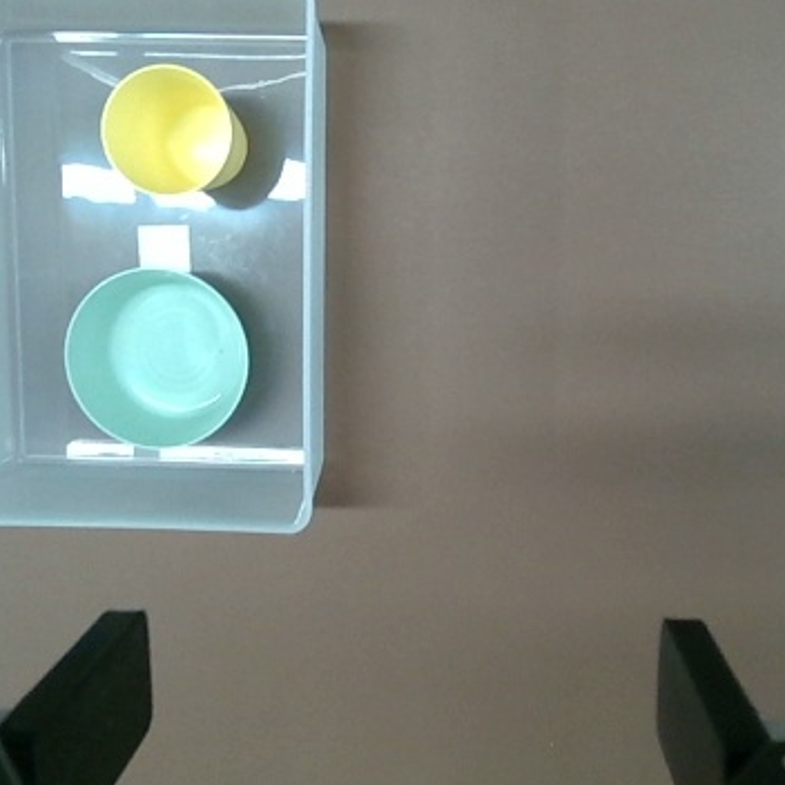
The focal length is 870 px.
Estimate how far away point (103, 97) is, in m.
0.587
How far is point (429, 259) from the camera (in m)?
0.596
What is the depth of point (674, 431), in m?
0.608
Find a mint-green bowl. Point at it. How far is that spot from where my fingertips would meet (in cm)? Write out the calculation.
Where the fingertips would meet: at (407, 666), depth ≈ 16.4 cm
Mint-green bowl: at (154, 346), depth ≈ 60.5 cm
Ahead = object depth - fingertip depth = 60.5 - 16.4 = 44.1 cm
Right of the fingertips ≈ -20.5 cm
Down from the fingertips ≈ -5.7 cm
Total distance = sqrt(ahead^2 + right^2 + down^2) = sqrt(44.1^2 + (-20.5)^2 + (-5.7)^2) = 49.0 cm
